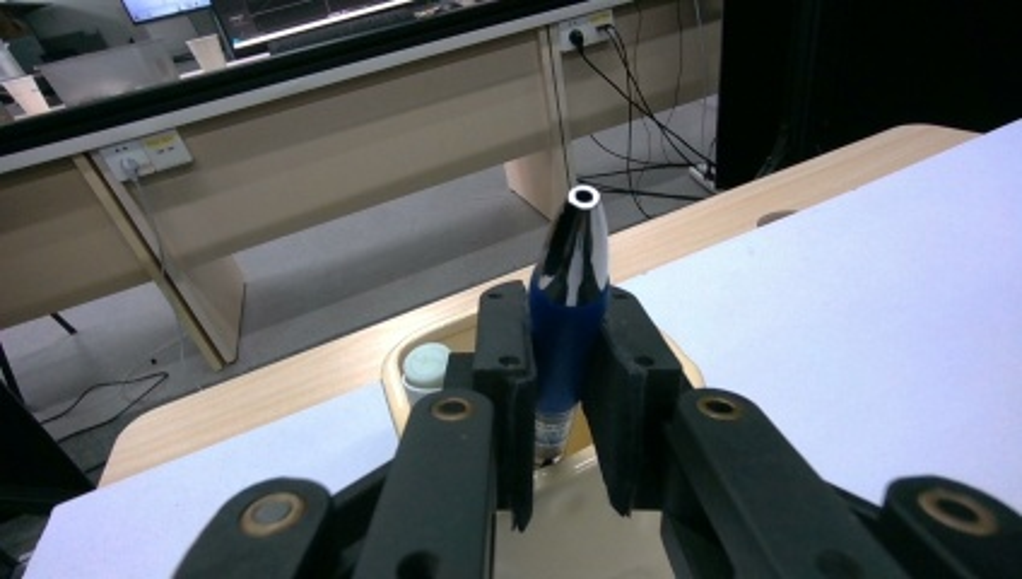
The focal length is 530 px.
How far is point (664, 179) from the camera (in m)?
2.007
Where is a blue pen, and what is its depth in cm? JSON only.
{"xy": [570, 283], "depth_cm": 8.4}
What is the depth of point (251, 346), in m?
1.657
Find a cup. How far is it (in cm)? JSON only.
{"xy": [203, 47], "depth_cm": 131.0}
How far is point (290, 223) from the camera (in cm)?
149.2
